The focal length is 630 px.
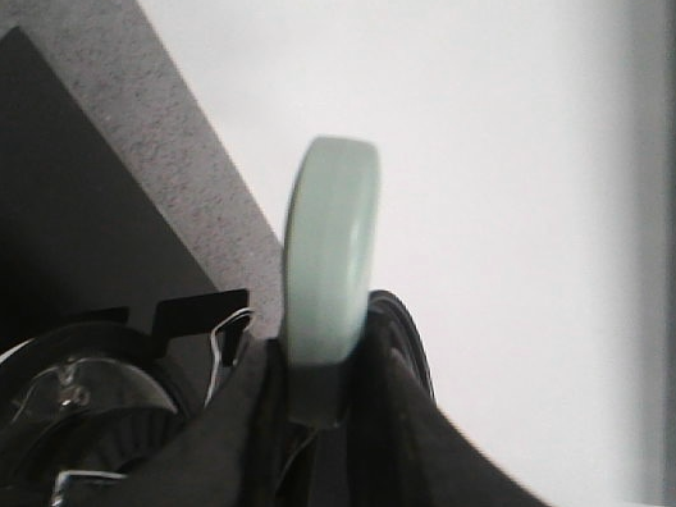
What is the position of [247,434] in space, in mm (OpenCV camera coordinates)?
(-12, 24, 85)

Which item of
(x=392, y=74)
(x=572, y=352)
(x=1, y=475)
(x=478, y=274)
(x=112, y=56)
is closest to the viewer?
(x=1, y=475)

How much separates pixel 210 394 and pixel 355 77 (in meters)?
0.21

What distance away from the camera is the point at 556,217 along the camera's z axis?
44.5cm

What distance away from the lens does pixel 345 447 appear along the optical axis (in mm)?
150

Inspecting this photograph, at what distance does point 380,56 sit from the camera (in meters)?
0.37

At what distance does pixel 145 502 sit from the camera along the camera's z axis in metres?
0.07

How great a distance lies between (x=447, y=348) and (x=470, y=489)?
526 mm

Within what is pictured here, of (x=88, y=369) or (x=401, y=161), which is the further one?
(x=401, y=161)

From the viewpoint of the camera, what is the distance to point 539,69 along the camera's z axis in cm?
36.3

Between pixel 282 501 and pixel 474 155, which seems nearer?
pixel 282 501

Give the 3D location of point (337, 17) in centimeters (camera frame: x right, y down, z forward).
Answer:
(0.0, -13.4, 35.5)

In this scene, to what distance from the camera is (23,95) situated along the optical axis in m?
0.27

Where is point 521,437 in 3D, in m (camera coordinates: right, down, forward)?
(0.200, 0.200, 0.692)

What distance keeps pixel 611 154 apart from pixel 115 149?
0.974ft

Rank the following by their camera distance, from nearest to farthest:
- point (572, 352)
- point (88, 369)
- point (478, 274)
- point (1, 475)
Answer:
point (1, 475) < point (88, 369) < point (478, 274) < point (572, 352)

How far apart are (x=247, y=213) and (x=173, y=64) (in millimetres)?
117

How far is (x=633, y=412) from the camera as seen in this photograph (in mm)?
624

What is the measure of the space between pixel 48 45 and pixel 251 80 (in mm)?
133

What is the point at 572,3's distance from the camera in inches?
13.07

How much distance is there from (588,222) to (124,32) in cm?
32.6

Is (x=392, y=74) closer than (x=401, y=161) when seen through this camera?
Yes

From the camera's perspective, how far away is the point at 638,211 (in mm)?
433
